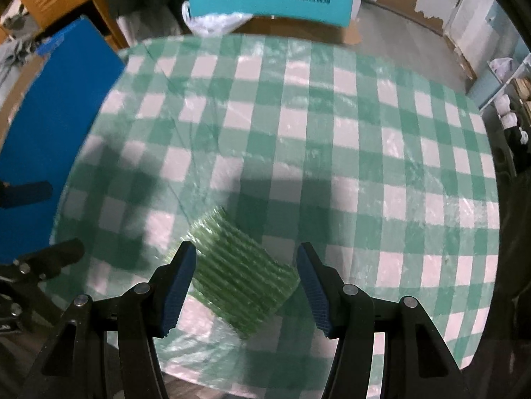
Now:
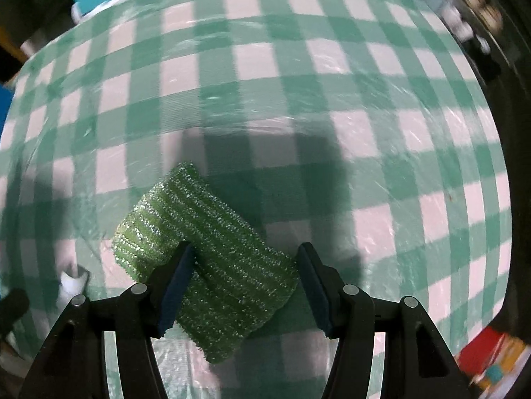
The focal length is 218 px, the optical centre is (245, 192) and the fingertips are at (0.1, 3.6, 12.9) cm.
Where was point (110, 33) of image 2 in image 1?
[237, 60]
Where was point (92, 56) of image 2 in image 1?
[218, 73]
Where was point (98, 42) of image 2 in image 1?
[224, 63]
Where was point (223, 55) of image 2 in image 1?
[326, 121]
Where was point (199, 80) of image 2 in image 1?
[307, 133]
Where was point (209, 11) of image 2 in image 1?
[321, 78]
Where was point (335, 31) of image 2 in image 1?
[401, 122]
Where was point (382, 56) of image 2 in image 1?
[428, 149]
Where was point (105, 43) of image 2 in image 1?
[232, 68]
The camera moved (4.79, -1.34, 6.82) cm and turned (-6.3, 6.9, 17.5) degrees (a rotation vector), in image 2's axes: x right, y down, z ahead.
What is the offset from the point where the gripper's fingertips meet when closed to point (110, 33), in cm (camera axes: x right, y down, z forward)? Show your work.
Same point in image 1: (237, 60)
Lens distortion: too large to triangulate
Depth by eye: about 14.6 cm
Right of the camera: about -14.0 cm
Down from the camera: about -16.4 cm
Offset = (right, down, depth) - fingertips = (-14.0, -16.4, 14.6) - (0.1, 3.6, 12.9) = (-14.1, -20.0, 1.7) cm
If I closed now, would that point be between the fingertips? no
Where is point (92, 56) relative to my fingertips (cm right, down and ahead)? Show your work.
Same point in image 1: (218, 73)
Lens distortion: too large to triangulate
Depth by eye: about 14.7 cm
Right of the camera: about -15.6 cm
Down from the camera: about -13.8 cm
Offset = (right, down, depth) - fingertips = (-15.6, -13.8, 14.7) - (0.1, 3.6, 12.9) = (-15.7, -17.4, 1.8) cm
If I closed now, would that point be between the fingertips? no
